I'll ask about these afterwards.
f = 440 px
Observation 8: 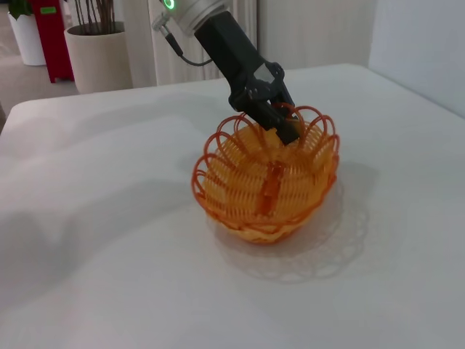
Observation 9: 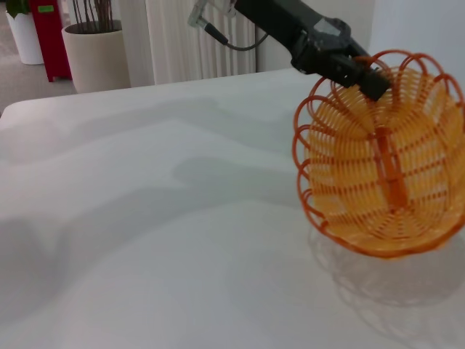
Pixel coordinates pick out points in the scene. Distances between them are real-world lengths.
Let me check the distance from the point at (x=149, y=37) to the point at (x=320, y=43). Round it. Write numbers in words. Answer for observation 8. seventy-three centimetres
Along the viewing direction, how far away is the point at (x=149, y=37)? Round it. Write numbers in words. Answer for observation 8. one hundred seventy-two centimetres
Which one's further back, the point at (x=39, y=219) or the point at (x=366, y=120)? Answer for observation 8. the point at (x=366, y=120)
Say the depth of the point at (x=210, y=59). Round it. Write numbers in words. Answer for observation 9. one hundred seventy-five centimetres
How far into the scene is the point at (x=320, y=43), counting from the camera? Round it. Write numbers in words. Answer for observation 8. one hundred thirty-two centimetres
